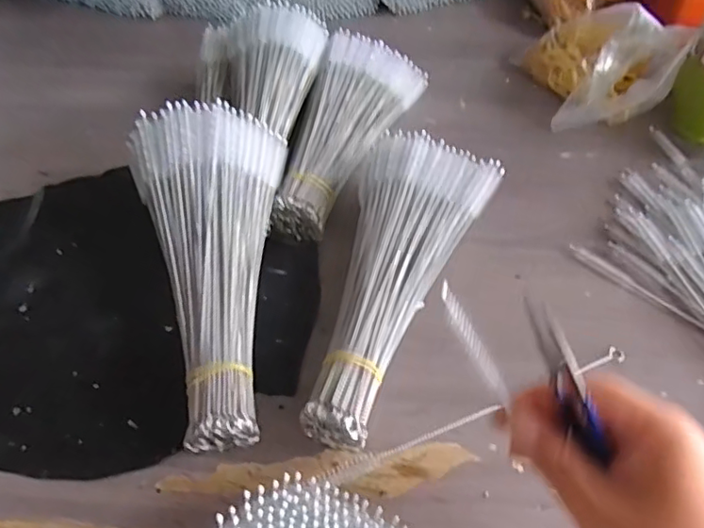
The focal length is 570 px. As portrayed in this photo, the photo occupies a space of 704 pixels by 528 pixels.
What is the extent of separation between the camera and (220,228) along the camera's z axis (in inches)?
16.26

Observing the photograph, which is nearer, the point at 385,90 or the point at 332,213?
the point at 332,213

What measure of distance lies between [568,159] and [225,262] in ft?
1.13

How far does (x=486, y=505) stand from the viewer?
343 mm

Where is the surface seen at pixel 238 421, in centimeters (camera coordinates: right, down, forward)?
(-6.8, 9.5, 34.6)

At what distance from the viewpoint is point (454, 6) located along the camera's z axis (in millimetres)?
760

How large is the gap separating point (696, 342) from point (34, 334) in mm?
487

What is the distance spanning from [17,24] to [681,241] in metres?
0.82

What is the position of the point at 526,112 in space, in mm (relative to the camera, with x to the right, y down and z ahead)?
(184, -159, 599)

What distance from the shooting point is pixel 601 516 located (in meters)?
0.23

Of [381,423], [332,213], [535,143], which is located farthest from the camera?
[535,143]

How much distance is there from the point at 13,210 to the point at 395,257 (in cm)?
35.9

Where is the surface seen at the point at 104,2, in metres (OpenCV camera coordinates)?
(-0.329, -0.347, 0.770)

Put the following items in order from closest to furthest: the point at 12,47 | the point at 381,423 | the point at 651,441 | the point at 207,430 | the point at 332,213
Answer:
the point at 651,441
the point at 207,430
the point at 381,423
the point at 332,213
the point at 12,47

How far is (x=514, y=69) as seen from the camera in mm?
648

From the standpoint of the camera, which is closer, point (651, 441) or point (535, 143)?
point (651, 441)

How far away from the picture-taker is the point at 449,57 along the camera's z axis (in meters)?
0.68

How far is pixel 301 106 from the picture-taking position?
0.55 meters

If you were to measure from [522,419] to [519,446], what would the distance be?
0.041 feet

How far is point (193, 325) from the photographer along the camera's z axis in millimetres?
378

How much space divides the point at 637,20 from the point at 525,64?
123 millimetres

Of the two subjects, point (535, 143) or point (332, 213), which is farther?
point (535, 143)

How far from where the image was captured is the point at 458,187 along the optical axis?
1.485ft
